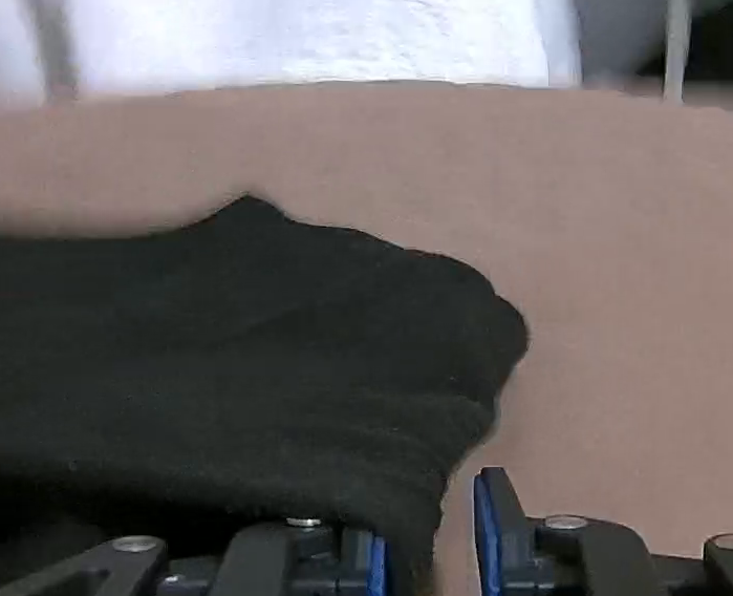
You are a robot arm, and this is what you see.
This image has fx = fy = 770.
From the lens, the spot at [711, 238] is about 372 mm away.
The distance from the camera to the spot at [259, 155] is 485 mm.
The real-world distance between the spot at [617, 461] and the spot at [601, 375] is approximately 46 mm.
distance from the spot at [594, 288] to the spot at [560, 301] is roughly 20 mm
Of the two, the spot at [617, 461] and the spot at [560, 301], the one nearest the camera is the spot at [617, 461].
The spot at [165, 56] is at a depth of 735 mm.
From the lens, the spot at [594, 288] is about 339 mm away.
